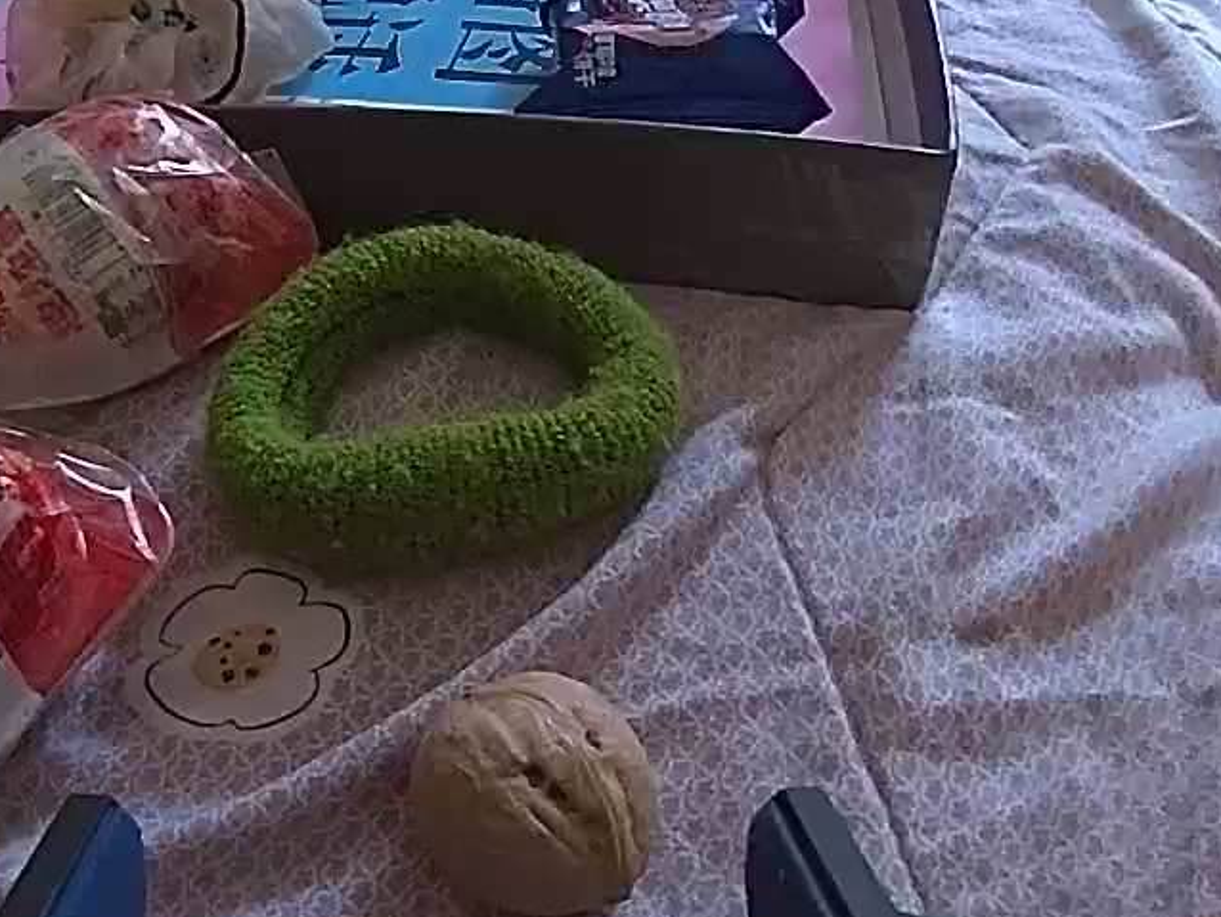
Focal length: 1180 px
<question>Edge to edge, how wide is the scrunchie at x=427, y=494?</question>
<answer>7.9 cm</answer>
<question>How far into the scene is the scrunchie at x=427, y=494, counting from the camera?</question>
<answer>18.0 cm</answer>
